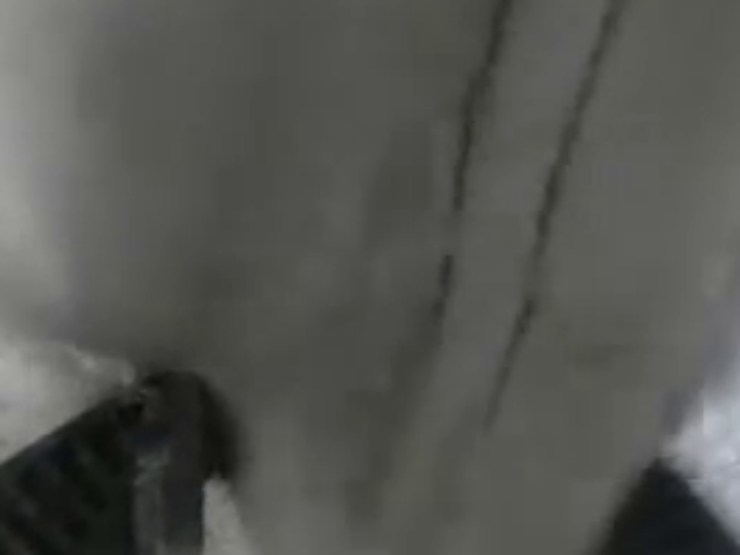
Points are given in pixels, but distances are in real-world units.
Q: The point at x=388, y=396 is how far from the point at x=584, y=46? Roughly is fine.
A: 0.04 m
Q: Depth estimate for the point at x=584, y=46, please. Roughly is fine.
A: 0.10 m
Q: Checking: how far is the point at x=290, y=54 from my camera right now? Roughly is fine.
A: 0.10 m
